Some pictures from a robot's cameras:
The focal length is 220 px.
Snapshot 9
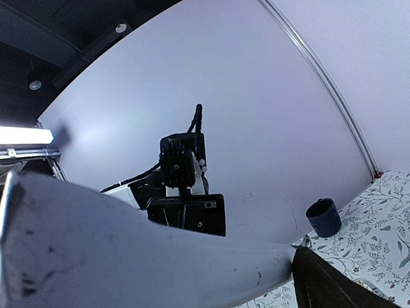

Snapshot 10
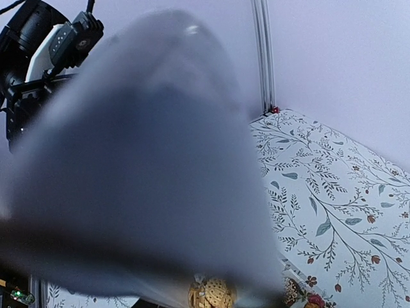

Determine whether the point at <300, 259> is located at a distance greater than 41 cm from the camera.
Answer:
no
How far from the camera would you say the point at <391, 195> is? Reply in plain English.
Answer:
Estimated at 29.1 cm.
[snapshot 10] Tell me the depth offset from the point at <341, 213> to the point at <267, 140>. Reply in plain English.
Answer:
The gap is 20.4 cm.
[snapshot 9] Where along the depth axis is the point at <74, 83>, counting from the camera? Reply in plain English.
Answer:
73.2 cm or so.
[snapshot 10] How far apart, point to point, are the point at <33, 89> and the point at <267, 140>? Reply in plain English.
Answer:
46.7 cm or so.
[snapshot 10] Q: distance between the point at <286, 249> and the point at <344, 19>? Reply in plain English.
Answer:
Around 45.0 cm.
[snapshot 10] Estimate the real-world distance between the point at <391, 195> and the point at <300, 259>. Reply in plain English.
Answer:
It's about 22.0 cm.
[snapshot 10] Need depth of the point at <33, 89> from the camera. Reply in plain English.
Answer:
16.2 cm.
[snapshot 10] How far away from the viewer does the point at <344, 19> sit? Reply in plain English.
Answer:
The depth is 33.0 cm.
